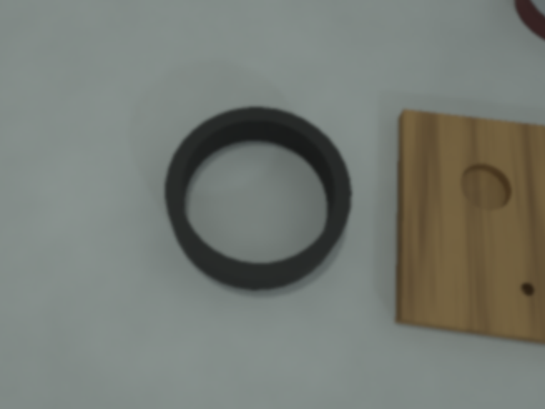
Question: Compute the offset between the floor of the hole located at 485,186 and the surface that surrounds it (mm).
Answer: About 7 millimetres.

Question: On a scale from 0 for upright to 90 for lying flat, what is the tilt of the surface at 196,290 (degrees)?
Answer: About 90 deg.

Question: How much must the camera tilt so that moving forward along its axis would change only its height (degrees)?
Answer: About 21 deg.

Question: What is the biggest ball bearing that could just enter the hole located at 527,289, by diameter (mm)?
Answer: About 7 millimetres.

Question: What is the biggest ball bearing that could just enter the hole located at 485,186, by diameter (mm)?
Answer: About 26 millimetres.

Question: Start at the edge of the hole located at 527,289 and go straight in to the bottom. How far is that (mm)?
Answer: About 9 millimetres.

